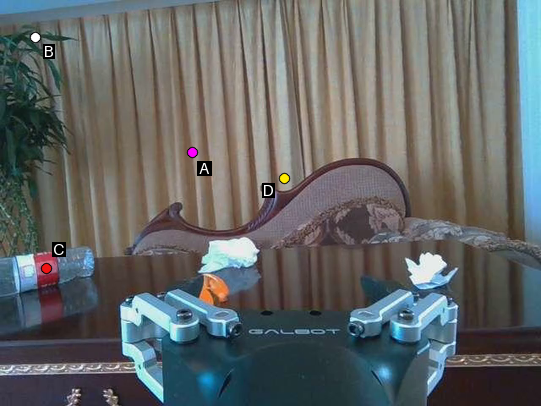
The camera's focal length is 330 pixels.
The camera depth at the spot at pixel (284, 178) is 2.42 m.
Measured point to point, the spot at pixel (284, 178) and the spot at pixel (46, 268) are 1.95 m apart.
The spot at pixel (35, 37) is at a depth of 2.32 m.
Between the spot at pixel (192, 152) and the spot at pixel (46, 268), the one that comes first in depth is the spot at pixel (46, 268).
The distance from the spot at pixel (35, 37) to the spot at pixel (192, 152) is 1.34 m.
